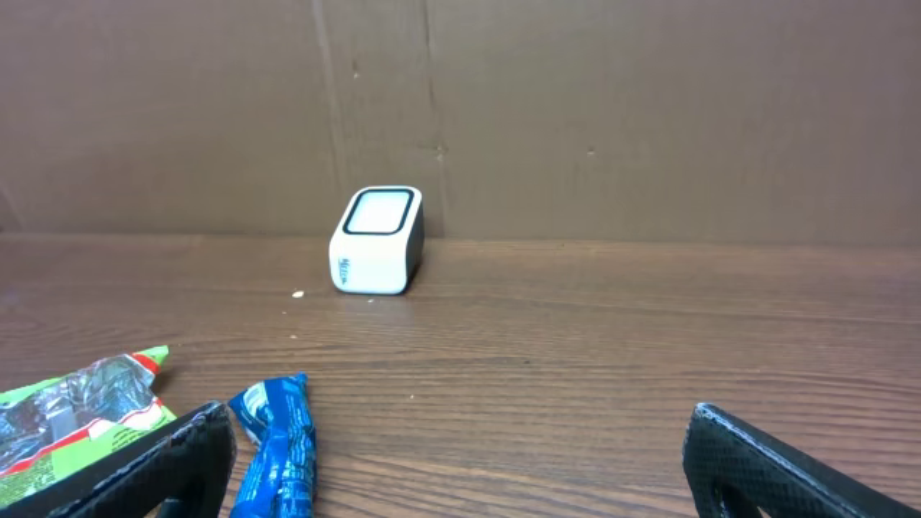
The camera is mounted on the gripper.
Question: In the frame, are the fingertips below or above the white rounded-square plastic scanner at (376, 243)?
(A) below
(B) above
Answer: A

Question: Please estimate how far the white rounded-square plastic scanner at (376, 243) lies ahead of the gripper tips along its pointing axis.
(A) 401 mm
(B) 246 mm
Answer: A

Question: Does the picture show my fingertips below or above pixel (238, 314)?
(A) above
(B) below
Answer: B

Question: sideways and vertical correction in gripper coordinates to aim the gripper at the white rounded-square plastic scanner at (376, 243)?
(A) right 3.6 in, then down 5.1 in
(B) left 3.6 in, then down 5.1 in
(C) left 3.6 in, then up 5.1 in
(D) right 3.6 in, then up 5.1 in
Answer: B

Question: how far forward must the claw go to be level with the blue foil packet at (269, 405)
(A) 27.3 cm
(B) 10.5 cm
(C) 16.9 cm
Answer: C

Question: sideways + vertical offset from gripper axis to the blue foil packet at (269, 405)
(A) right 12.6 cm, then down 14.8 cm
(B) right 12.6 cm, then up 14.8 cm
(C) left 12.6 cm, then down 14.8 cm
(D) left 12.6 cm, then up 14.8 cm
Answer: C

